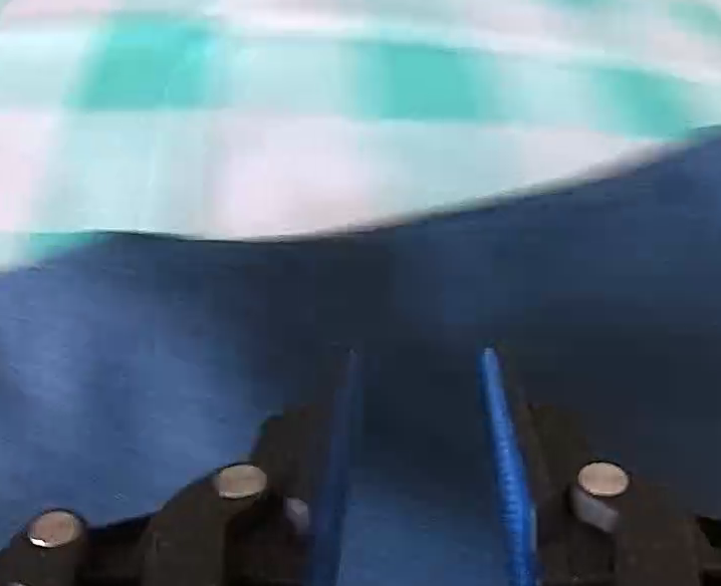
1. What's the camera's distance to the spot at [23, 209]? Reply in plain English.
The distance from the camera to the spot at [23, 209] is 18.5 cm.
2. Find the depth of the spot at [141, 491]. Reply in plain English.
The camera depth at the spot at [141, 491] is 13.3 cm.
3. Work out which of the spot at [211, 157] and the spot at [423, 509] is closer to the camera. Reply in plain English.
In this photo, of the spot at [211, 157] and the spot at [423, 509], the one closer to the camera is the spot at [423, 509].
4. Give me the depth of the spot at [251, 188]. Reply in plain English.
In this image, the depth of the spot at [251, 188] is roughly 20.4 cm.
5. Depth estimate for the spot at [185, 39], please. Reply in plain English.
The distance from the camera to the spot at [185, 39] is 24.7 cm.
